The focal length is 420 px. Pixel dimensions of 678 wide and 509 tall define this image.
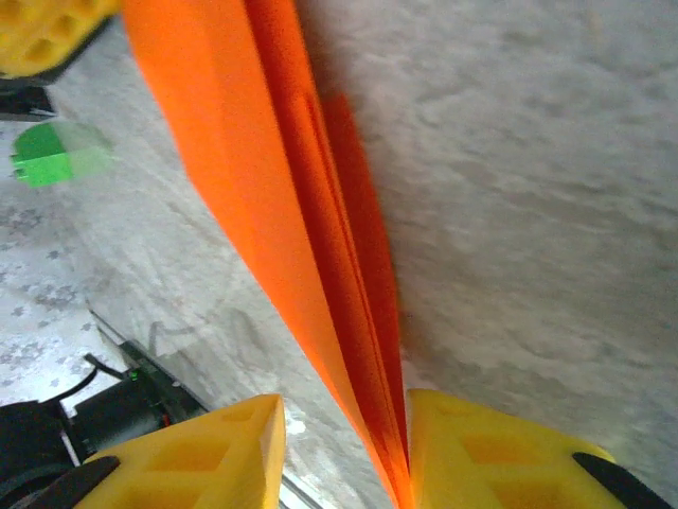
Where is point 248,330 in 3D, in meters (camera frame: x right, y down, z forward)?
(-0.037, 0.031, 0.168)

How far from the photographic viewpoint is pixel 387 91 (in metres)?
0.07

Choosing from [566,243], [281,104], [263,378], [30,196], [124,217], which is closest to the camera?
[566,243]

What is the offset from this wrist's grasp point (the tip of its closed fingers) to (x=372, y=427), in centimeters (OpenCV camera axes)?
(0.7, 0.6, 0.5)

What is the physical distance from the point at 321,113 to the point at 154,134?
10.7 centimetres

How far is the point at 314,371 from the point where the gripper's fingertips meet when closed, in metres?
0.05

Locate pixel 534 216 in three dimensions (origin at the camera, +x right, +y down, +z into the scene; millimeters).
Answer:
(29, -6, 63)

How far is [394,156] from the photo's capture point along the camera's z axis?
0.256 ft

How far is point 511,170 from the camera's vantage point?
0.06 m

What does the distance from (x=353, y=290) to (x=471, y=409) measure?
0.112 ft

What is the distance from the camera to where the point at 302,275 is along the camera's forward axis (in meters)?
0.10

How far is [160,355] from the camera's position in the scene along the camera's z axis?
0.33 metres

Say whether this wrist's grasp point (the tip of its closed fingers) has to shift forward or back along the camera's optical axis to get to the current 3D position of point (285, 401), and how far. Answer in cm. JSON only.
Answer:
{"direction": "forward", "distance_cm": 7.3}

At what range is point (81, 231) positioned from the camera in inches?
15.64

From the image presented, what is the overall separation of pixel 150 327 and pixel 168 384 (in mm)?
53

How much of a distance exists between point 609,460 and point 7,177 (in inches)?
26.71

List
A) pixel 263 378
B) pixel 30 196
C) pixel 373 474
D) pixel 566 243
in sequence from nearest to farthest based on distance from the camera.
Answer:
pixel 566 243 < pixel 373 474 < pixel 263 378 < pixel 30 196

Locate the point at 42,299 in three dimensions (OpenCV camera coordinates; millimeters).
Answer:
(-413, 62, 569)

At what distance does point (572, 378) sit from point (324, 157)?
61 millimetres

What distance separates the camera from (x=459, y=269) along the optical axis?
0.253 feet

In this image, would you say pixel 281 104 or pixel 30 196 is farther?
pixel 30 196

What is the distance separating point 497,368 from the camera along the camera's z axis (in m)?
0.08

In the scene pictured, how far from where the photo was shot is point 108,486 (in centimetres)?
5.8

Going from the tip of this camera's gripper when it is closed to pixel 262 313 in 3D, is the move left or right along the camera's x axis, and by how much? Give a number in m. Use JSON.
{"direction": "left", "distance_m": 0.030}

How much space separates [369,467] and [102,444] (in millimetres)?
295

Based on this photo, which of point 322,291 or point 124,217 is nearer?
point 322,291
